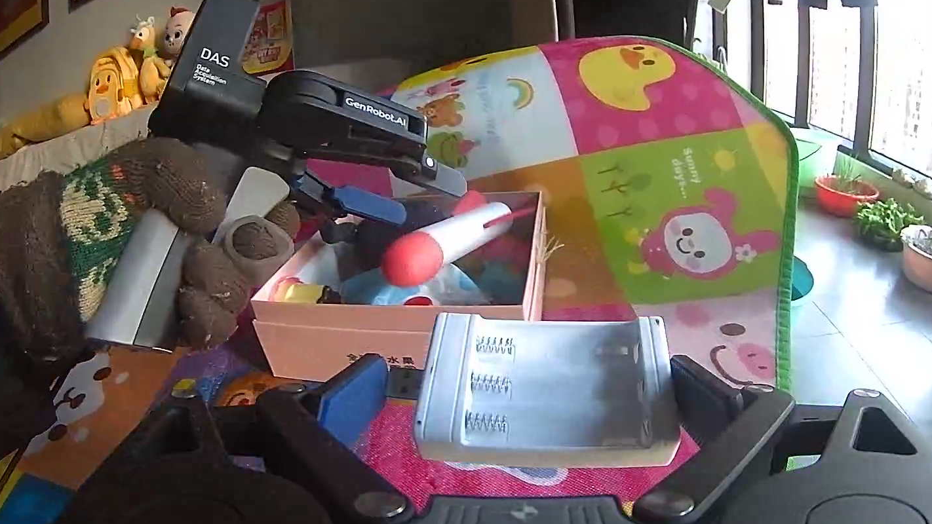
which way does the smooth grey plastic battery holder located at column 550, row 393 need to move to get to the matt pink cardboard box located at column 393, row 327? left or right?
A) left B) right
Answer: A)
The smooth grey plastic battery holder located at column 550, row 393 is fixed. To meet it, should the matt pink cardboard box located at column 393, row 327 go farther from the camera or closer to the camera? Pick one of those two.
A) farther B) closer
Answer: B)
